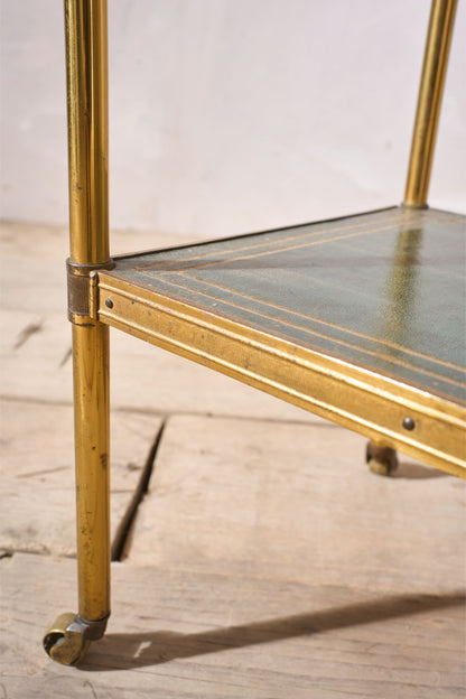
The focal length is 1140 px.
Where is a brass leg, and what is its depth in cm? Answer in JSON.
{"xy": [87, 495], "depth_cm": 57.1}
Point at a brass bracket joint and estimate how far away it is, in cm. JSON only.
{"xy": [84, 291], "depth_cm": 53.4}
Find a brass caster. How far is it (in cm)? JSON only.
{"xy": [72, 637], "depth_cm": 58.6}
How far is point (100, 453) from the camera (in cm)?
56.4
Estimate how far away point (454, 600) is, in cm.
66.0
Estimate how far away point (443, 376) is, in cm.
44.6
